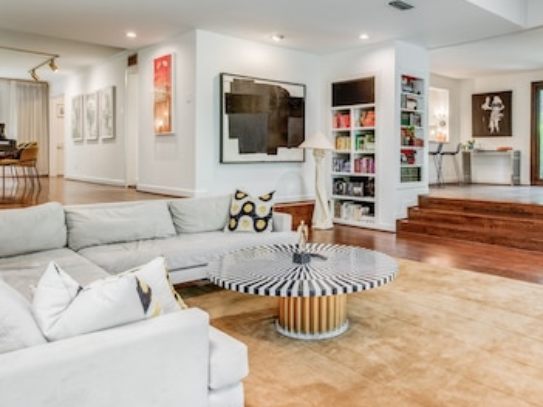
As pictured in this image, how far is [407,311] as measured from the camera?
340 cm

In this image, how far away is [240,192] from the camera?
15.2ft

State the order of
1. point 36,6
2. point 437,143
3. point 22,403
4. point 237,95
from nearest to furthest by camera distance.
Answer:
1. point 22,403
2. point 36,6
3. point 237,95
4. point 437,143

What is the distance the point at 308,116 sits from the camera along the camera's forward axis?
296 inches

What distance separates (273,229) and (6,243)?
215cm

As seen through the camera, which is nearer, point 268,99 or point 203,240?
point 203,240

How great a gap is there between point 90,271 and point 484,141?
952cm

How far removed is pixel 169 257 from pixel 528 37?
6312mm

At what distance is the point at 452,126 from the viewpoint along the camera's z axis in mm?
10695

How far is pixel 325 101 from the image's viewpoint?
7.60m

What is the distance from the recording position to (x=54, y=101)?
12157 millimetres

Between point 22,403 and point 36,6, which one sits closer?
point 22,403

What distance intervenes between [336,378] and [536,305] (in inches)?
76.5

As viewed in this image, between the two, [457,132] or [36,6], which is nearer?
[36,6]

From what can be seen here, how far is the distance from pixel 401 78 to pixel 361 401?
5.47m

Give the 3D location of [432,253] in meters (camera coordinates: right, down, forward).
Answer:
(1.89, 0.57, 5.34)

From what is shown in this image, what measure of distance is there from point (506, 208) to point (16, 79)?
11.2 metres

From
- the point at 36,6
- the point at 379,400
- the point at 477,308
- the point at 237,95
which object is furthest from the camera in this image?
the point at 237,95

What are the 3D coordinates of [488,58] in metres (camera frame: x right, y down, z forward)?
(4.11, -2.76, 8.27)

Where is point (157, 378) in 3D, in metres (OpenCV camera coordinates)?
(-0.38, 0.59, 1.73)

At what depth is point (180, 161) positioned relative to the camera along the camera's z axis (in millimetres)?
6606

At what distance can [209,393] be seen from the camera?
73.6 inches

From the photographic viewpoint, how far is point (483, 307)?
346cm
